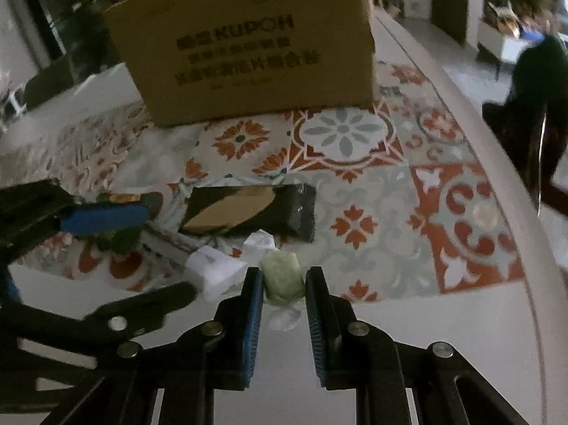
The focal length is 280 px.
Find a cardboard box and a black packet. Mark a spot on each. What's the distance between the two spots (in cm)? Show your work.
Cardboard box: pixel (270, 30), depth ≈ 19.1 cm
Black packet: pixel (217, 209), depth ≈ 18.0 cm
Offset in the image plane ≈ 14.2 cm
Depth offset = 19.1 − 18.0 = 1.1 cm
Total distance = √(offset in the image plane² + depth offset²) = √(14.2² + 1.1²) = 14.2 cm
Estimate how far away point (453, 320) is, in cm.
11.7
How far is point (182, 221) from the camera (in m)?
0.18
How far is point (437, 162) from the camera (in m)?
0.19
